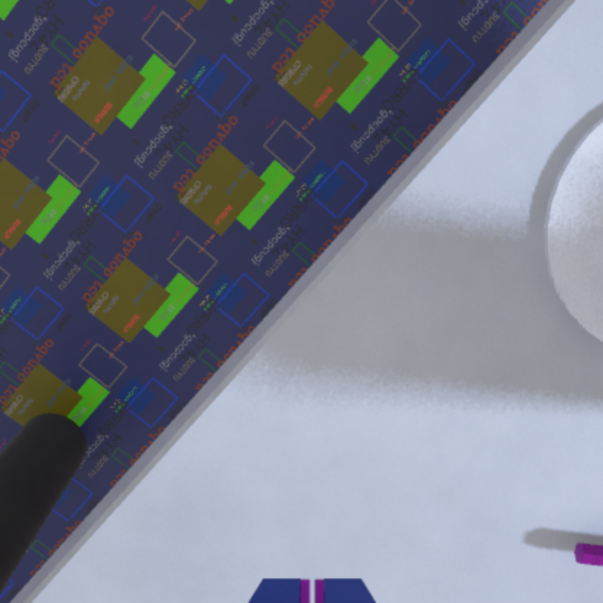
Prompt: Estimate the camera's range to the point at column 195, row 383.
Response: ~0.99 m

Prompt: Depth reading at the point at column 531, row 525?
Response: ~0.27 m

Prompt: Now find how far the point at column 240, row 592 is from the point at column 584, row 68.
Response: ~0.21 m

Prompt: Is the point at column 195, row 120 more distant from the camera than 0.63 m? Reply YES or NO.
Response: YES

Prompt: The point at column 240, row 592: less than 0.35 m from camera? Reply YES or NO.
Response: YES

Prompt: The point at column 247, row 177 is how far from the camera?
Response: ~0.92 m

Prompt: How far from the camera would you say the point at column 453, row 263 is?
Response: ~0.25 m

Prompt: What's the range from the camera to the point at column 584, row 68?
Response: ~0.23 m

